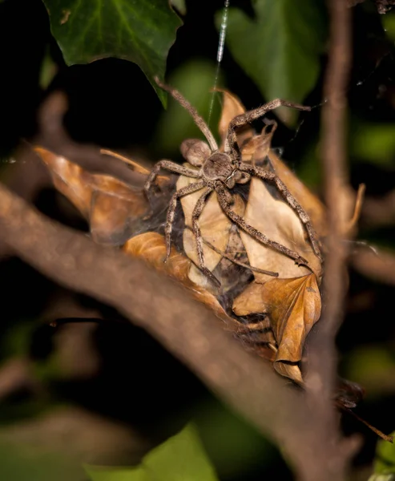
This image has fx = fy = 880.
Input: Camera distance of the point at (209,284)? Answer in a sentence.
Output: The point at (209,284) has a depth from the camera of 270 mm.
Input: Camera distance of the spider near (224,179)? Answer in a sentence.
Output: The spider near (224,179) has a depth from the camera of 304 mm.
Input: Camera distance of the dried brown leaf near (98,198)? Answer in a sentence.
Output: The dried brown leaf near (98,198) has a depth from the camera of 295 mm.
Input: Camera distance of the point at (183,66)? Answer in a sentence.
Output: The point at (183,66) has a depth from the camera of 328 mm.
Input: Camera distance of the point at (74,142)? Answer in a sentence.
Output: The point at (74,142) has a depth from the camera of 346 mm.
